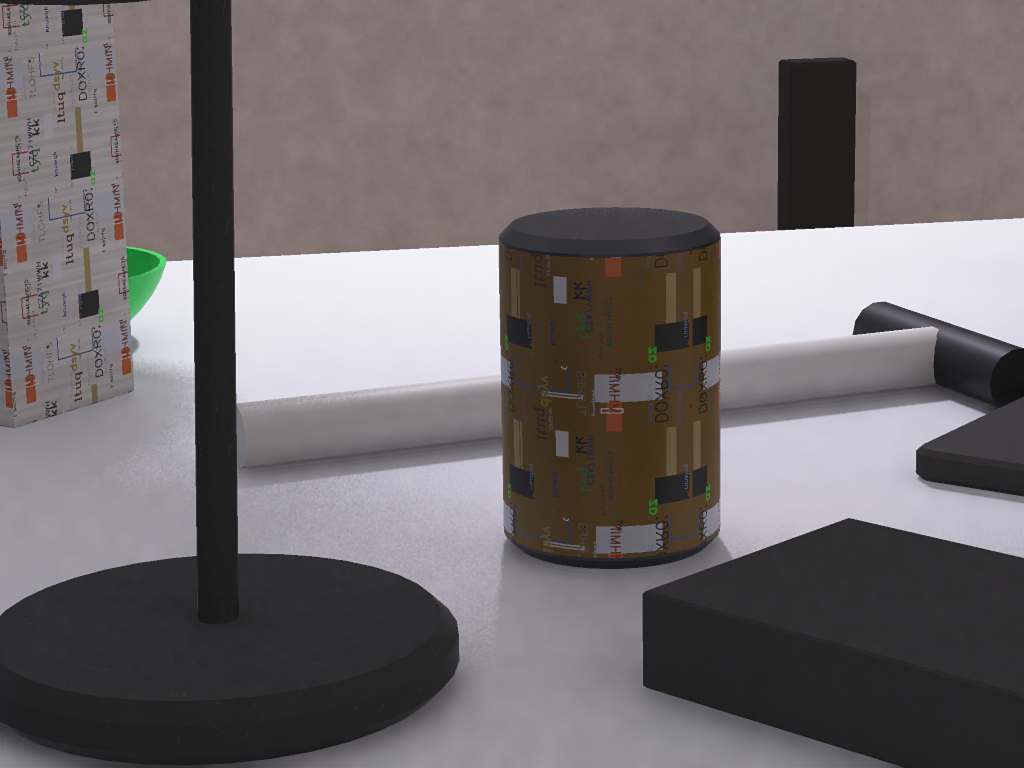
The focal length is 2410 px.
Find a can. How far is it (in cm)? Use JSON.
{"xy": [610, 385], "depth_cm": 77.5}
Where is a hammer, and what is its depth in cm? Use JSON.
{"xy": [746, 382], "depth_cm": 98.8}
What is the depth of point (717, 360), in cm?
80.0
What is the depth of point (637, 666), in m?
0.703
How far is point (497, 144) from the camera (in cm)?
416.2
